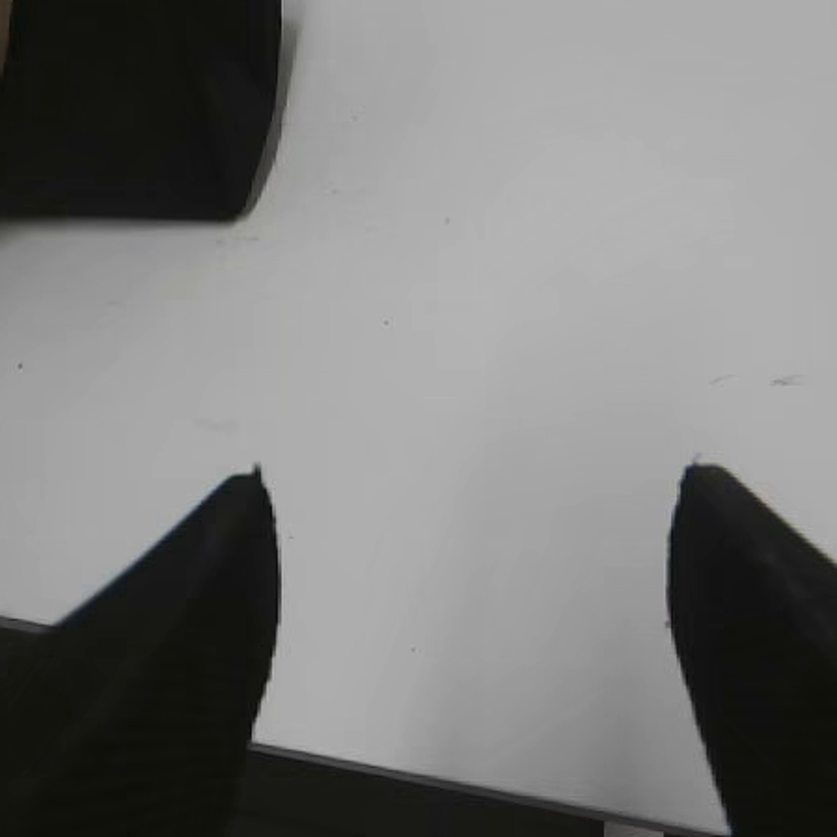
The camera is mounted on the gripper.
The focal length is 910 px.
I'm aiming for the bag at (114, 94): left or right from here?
left
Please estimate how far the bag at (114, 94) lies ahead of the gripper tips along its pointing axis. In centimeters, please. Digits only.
29.1
